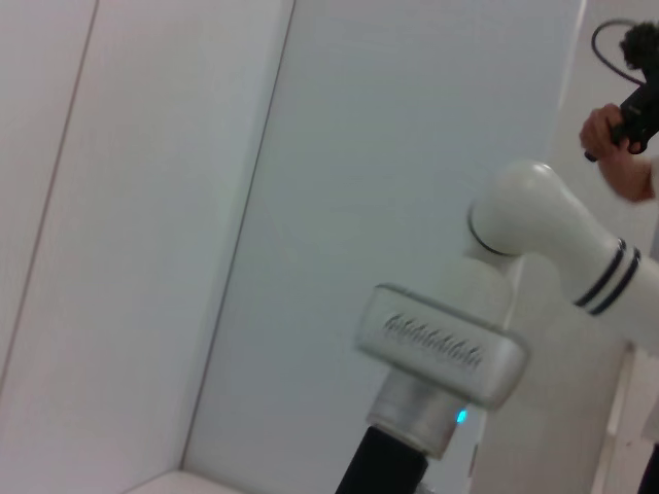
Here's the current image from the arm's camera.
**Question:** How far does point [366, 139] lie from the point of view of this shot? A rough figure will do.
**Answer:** 874 millimetres

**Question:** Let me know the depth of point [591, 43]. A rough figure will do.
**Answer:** 1847 millimetres

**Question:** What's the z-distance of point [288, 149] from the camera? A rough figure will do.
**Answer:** 903 millimetres

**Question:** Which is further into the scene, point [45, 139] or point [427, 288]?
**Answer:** Point [427, 288]

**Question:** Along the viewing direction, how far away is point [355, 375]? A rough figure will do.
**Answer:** 860 millimetres

